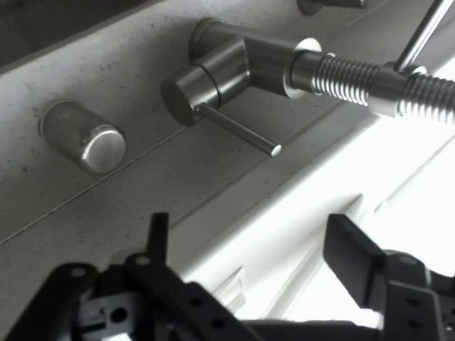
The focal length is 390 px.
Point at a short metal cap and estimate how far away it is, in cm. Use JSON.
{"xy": [83, 137], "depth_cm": 28.2}
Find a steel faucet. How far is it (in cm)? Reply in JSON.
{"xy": [265, 57], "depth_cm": 31.4}
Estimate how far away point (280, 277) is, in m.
0.304
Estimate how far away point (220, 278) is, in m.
0.263
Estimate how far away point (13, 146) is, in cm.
31.2
